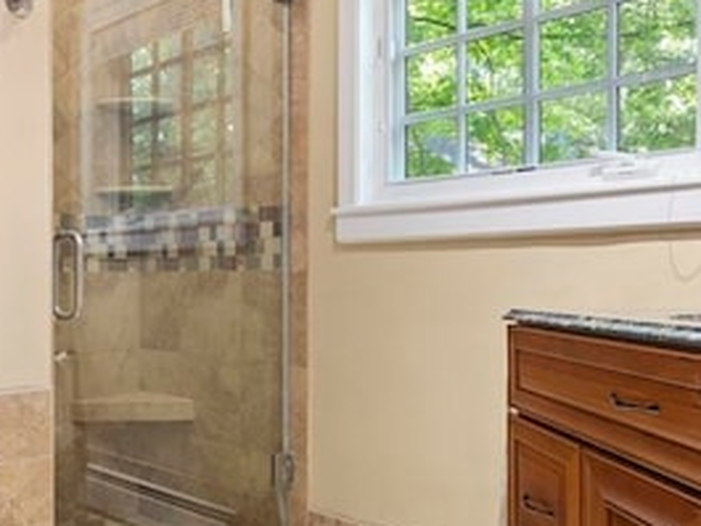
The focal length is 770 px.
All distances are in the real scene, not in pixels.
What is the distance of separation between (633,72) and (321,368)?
1212 millimetres

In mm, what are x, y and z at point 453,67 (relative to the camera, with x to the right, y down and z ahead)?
(281, -577, 2442)

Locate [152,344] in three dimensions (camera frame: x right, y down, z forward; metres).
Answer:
(-0.68, 0.28, 2.54)

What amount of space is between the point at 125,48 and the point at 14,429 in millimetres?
1415

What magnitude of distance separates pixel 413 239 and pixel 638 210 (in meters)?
0.60

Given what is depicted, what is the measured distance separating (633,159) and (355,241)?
0.80 metres

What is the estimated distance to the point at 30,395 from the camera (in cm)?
166

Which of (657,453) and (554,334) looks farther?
(554,334)

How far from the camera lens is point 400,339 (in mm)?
2382

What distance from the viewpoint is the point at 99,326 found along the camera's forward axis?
7.69 feet

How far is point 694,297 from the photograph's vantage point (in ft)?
6.36

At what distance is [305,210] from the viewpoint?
262 centimetres

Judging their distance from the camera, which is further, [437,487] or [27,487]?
[437,487]

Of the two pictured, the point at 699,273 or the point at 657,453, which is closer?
the point at 657,453

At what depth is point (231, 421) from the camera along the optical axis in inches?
102

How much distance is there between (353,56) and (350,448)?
1.23m

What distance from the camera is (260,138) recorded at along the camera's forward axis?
8.75 feet

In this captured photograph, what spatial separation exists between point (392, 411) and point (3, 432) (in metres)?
1.19

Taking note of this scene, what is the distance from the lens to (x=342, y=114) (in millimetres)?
2494

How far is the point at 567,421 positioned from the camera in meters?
1.38

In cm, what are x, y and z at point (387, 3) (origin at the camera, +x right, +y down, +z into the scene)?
(9, -80, 251)

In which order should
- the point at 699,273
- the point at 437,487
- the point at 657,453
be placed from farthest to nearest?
the point at 437,487, the point at 699,273, the point at 657,453

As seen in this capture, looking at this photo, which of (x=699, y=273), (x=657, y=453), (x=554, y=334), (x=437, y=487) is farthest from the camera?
(x=437, y=487)
